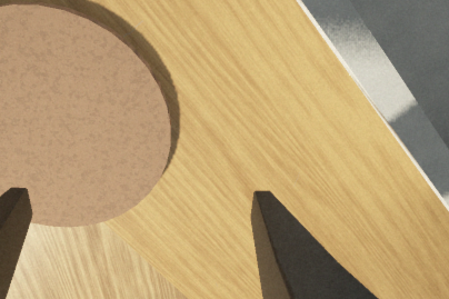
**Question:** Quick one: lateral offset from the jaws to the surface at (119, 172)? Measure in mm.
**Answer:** left: 13

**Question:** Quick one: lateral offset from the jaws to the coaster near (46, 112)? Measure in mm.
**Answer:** left: 41

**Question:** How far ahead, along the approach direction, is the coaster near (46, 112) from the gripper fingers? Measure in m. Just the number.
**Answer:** 0.052

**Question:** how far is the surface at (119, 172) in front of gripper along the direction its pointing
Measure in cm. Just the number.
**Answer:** 5.1

